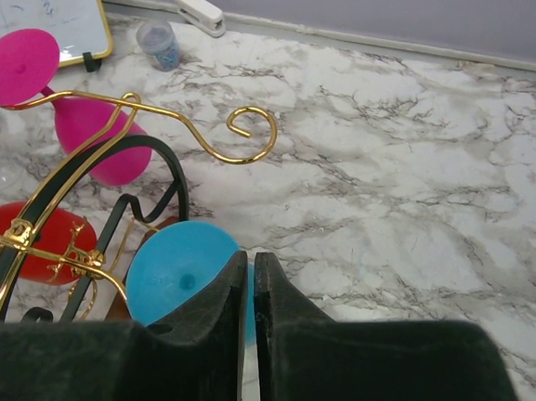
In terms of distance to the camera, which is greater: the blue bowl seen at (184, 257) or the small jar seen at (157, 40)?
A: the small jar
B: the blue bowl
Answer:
A
